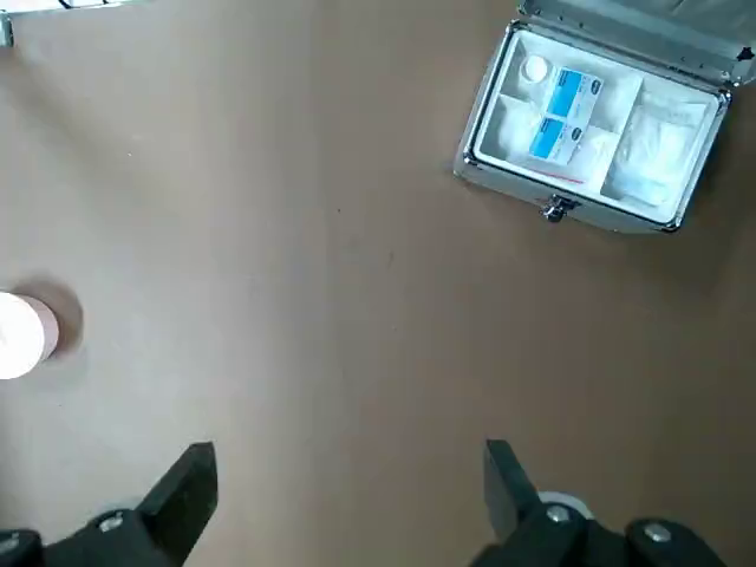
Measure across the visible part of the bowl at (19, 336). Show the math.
Actual size ≈ 10.4 cm
Opposite edges: (30, 297), (30, 371)
Apparent size = 371 - 297 = 74 px
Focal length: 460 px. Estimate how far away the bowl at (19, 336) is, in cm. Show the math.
Distance from the camera = focal length × actual size / apparent size = 460 × 10.4 / 74 = 64.6 cm
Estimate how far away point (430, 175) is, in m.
0.610
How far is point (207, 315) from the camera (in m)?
0.643
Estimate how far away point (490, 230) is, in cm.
61.3
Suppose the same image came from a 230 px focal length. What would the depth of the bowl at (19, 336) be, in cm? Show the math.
Distance from the camera = focal length × actual size / apparent size = 230 × 10.4 / 74 = 32.3 cm
